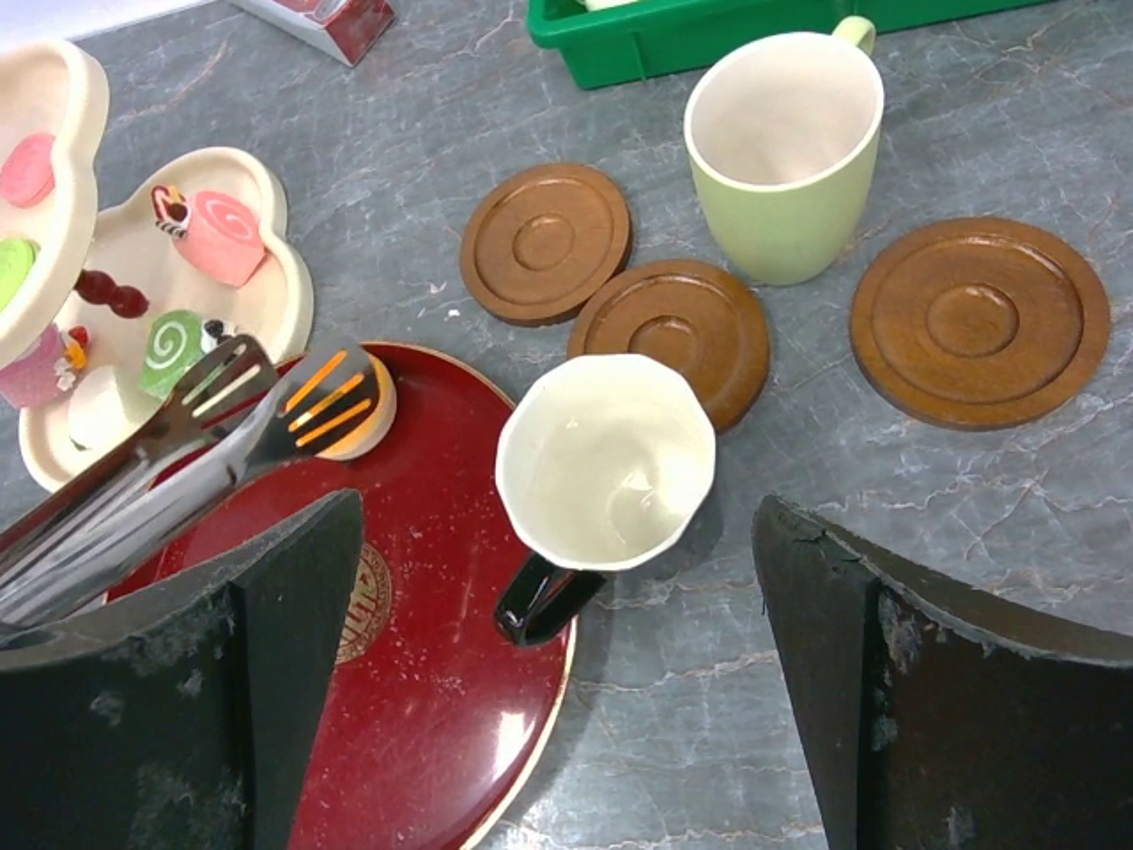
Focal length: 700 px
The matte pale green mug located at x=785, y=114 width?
74 mm
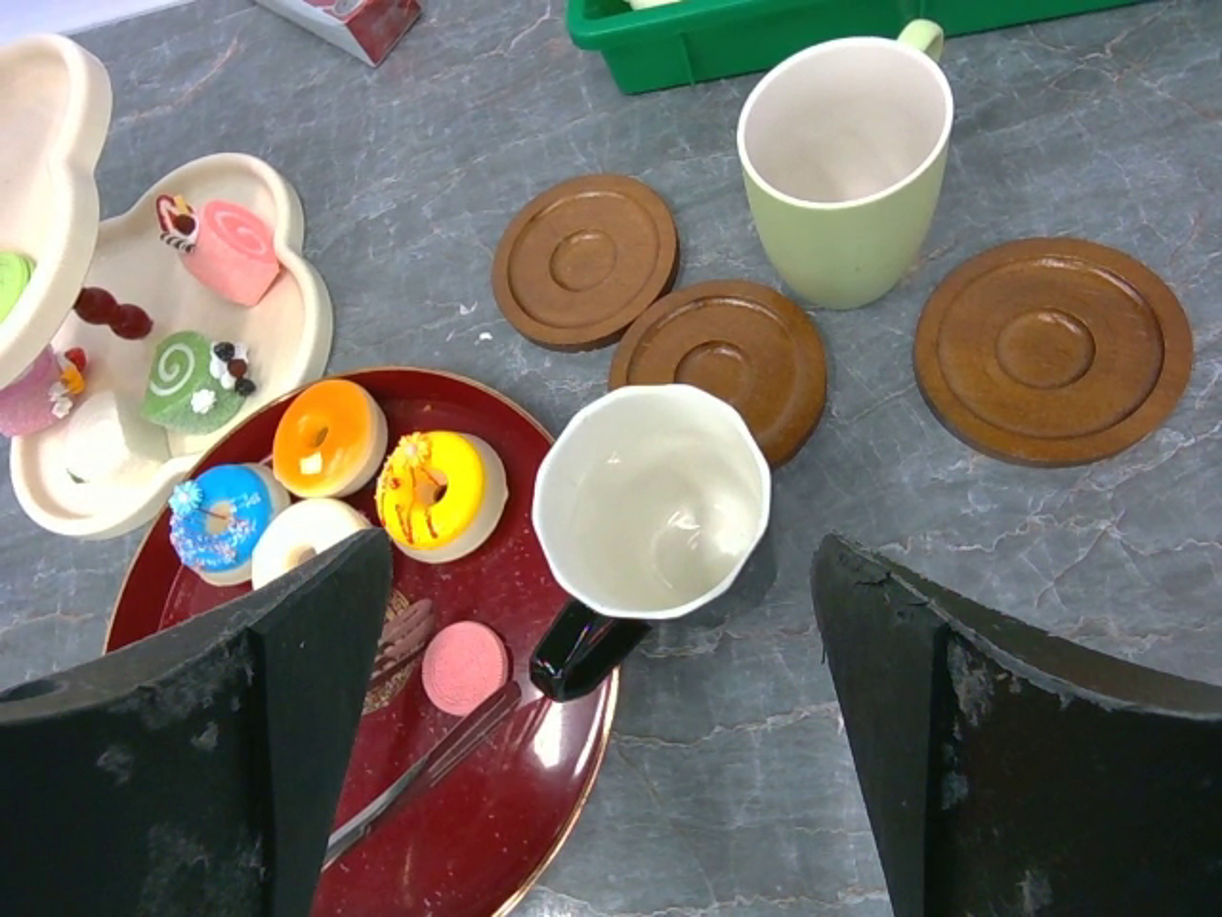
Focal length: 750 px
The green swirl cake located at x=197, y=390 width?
57 mm
